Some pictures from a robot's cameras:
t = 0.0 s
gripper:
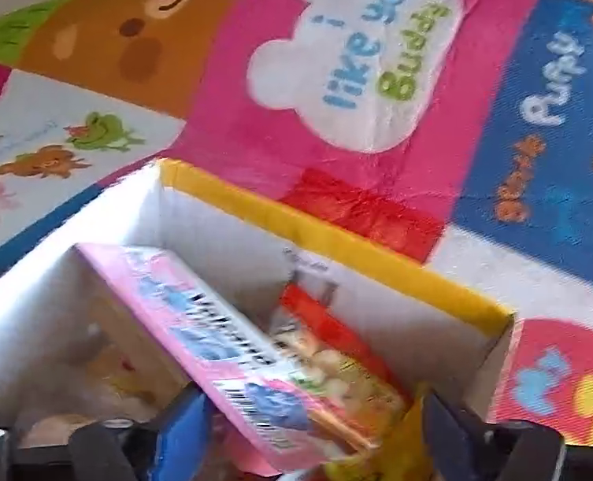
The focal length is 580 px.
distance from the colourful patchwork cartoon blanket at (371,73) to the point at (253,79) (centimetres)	8
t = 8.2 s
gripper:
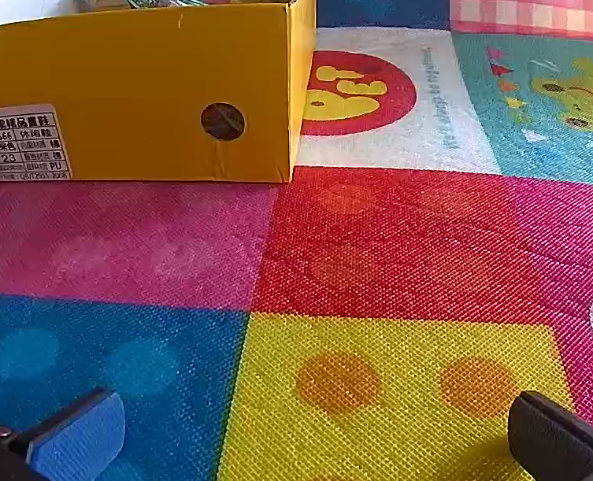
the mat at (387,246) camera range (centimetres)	22
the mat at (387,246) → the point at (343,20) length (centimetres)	25
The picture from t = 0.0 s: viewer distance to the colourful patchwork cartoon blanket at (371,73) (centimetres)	36
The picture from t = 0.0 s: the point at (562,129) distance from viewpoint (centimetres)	32
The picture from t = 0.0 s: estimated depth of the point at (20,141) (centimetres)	43
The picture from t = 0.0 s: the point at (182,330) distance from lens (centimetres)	19
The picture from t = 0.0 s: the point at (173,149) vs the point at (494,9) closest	point at (494,9)
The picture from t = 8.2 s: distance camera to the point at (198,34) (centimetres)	21
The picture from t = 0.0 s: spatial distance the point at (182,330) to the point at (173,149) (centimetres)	24
